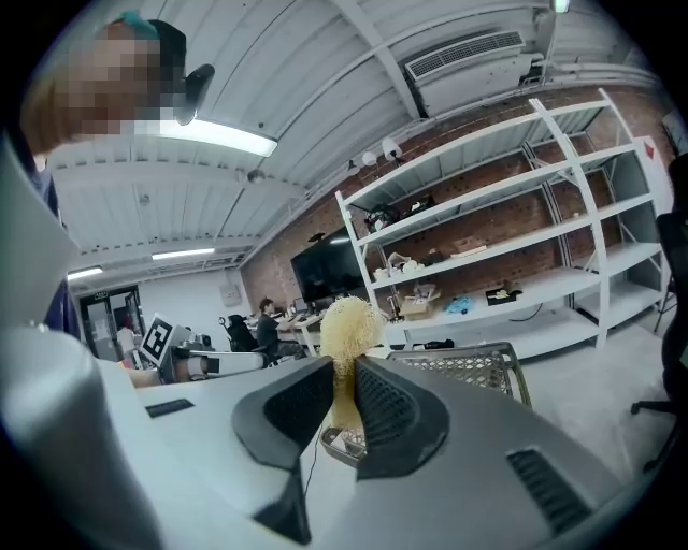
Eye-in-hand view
Input: Camera distance of the sponge @ (x=348, y=328)? I need it in metres.
Output: About 0.10 metres
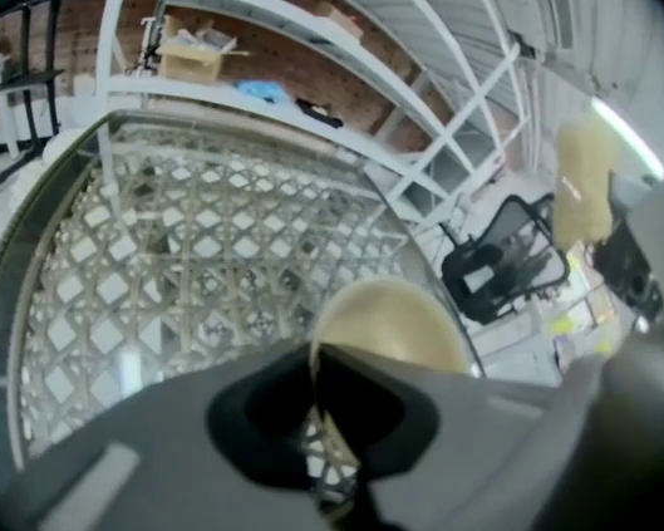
Input: Camera distance of the bowl @ (x=394, y=321)? I need it in metres.
Output: About 0.14 metres
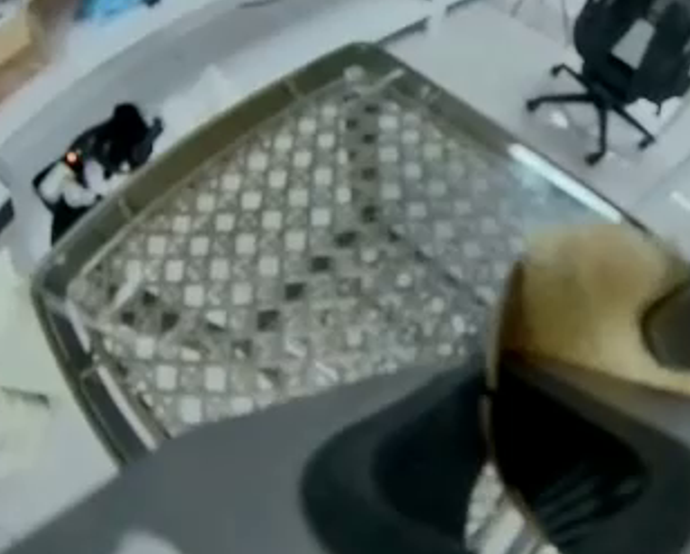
Input: Camera distance of point (x=529, y=126)? I need it in metres.
Output: About 1.07 metres
